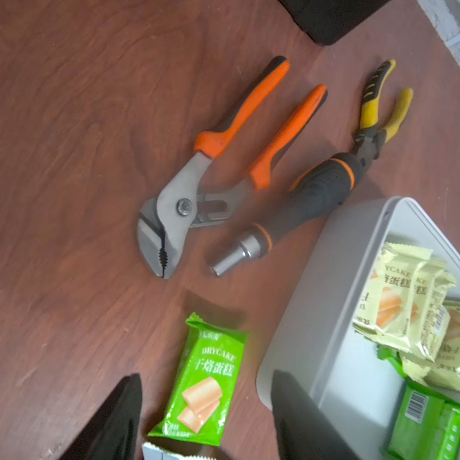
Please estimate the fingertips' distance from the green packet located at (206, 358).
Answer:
3.1 in away.
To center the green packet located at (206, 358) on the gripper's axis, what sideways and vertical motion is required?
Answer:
It's 0.1 in left and 2.2 in down in the gripper's frame.
